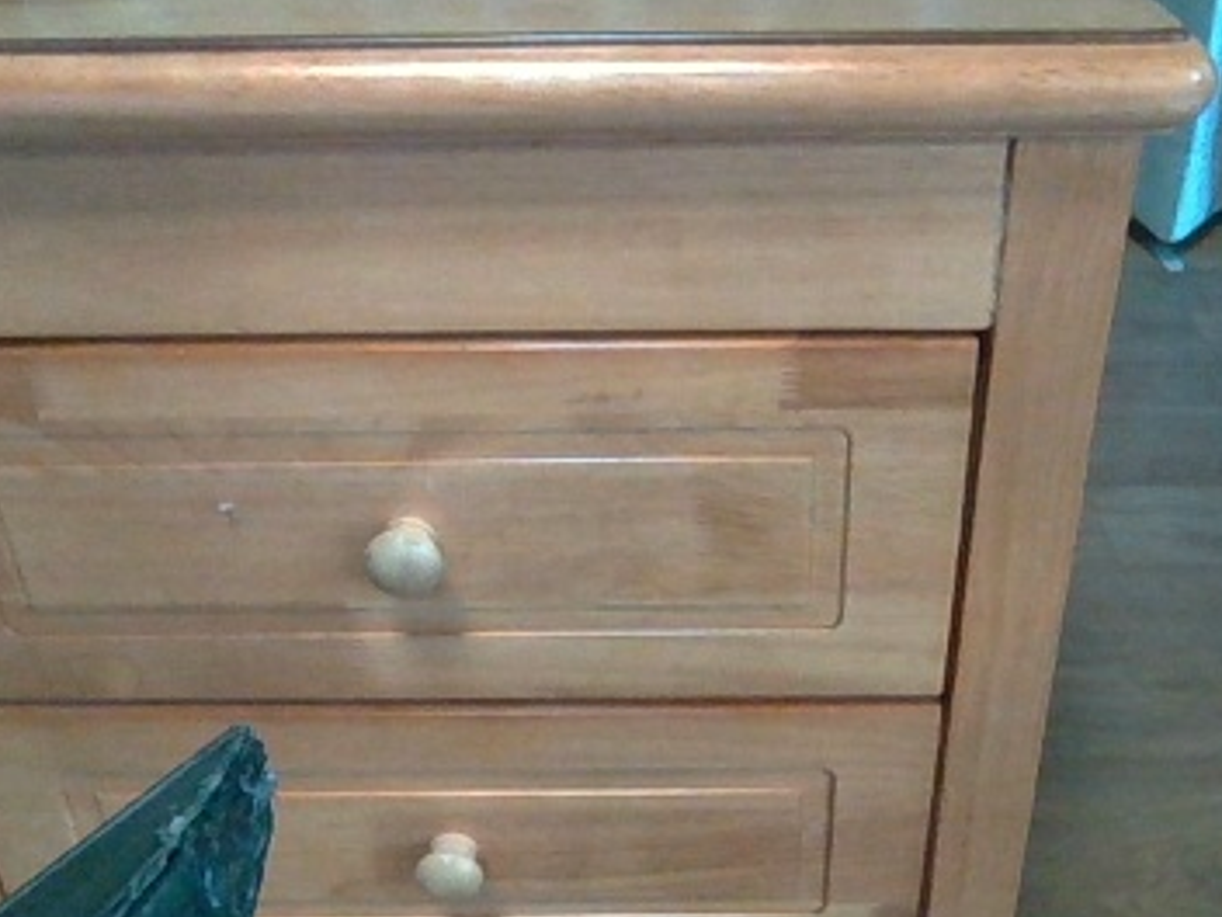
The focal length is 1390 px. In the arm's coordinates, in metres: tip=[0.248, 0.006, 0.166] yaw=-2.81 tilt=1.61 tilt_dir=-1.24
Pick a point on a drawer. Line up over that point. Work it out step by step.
Drawer: pixel (394, 526)
Going straight down, the gripper lands: below the image
Offset right in the image ≈ -0.118 m
Offset up in the image ≈ 0.322 m
Image right, in the arm's axes = (cos(yaw), sin(yaw)) = (cos(-2.81), sin(-2.81)) = (-0.946, -0.326)
Image up, in the arm's axes = (-sin(yaw), cos(yaw)) = (0.326, -0.946)
Move = offset right · image right + offset up · image up = -0.118 · (-0.946, -0.326) + 0.322 · (0.326, -0.946) = (0.217, -0.266) m
New position = tip + move = (0.248, 0.006) + (0.217, -0.266) = (0.465, -0.260) m
Length of the move = √(0.217² + (-0.266)²) = 0.343 m
Lined up before the move (within 0.02 m)? 0.343 ≥ 0.02, so no
